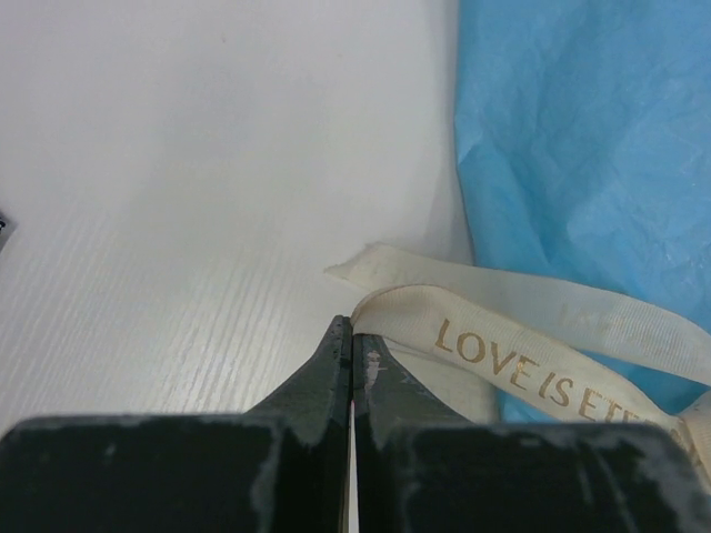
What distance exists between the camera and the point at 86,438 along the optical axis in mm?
33

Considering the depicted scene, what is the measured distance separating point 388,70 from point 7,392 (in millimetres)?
246

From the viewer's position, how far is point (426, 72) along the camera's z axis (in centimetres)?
25.9

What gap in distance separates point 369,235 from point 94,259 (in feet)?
0.442

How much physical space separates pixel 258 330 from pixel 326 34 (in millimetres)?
161

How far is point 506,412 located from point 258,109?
19.3 cm

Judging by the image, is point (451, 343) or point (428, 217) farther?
point (428, 217)

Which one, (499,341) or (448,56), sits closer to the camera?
(499,341)

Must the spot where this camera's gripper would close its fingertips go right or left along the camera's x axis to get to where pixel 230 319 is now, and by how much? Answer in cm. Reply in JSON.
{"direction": "left", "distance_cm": 6.0}

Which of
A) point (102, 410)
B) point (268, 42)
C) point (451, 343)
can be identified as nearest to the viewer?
point (451, 343)

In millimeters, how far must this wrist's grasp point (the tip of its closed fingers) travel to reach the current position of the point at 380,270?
92

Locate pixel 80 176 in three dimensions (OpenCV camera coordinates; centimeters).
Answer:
(-13.7, -4.5, 23.9)

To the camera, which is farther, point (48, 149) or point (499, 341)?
point (48, 149)

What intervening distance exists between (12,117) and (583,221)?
0.286 metres

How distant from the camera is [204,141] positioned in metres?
0.246

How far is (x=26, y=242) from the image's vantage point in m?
0.232

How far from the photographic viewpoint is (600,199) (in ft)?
0.740

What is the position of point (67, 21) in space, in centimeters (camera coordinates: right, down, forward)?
(-15.0, -12.8, 24.9)

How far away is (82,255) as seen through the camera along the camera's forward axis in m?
0.233

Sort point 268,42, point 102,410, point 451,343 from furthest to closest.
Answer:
point 268,42
point 102,410
point 451,343

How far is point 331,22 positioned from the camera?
25.9cm

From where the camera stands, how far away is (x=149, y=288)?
0.766 feet

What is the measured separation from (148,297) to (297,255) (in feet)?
0.245

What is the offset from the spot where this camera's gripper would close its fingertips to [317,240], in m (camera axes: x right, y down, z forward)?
(-0.018, -0.032, 0.093)

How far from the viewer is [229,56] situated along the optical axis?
253 mm

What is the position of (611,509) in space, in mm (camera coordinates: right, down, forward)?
(16, 15, 29)

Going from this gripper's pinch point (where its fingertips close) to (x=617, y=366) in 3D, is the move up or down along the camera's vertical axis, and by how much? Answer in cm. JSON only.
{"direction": "down", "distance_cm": 2.6}
